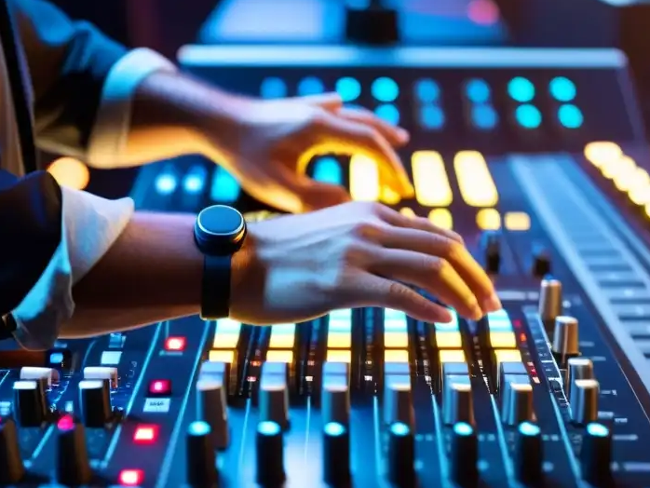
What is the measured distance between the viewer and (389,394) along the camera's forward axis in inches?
24.7

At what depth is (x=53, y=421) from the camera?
0.64 metres

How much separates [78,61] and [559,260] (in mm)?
695

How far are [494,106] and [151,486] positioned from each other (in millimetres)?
857

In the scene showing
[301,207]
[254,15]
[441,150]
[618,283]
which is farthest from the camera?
[254,15]

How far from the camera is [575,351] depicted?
0.72m

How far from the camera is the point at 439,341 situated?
2.43 feet

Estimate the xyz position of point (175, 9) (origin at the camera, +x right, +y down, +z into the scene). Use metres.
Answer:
(-0.38, -0.59, 2.31)

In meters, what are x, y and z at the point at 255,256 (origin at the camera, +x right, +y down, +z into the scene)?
(-0.06, 0.01, 0.75)

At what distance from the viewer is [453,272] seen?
731mm

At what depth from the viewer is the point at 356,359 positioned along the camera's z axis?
2.36ft

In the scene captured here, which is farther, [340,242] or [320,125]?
[320,125]

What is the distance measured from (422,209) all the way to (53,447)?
0.54m

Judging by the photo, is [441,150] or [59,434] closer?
[59,434]

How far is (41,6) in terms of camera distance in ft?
4.09

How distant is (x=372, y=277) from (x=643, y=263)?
331 millimetres

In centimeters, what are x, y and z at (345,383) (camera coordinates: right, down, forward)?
(1, 10, 63)

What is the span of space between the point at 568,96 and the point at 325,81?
1.15 feet

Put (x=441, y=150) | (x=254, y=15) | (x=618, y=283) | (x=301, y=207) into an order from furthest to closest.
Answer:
(x=254, y=15), (x=441, y=150), (x=301, y=207), (x=618, y=283)

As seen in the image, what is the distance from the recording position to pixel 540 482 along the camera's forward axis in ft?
1.85

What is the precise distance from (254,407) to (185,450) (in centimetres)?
9

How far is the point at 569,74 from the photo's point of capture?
51.1 inches

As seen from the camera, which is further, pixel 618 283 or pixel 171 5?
pixel 171 5
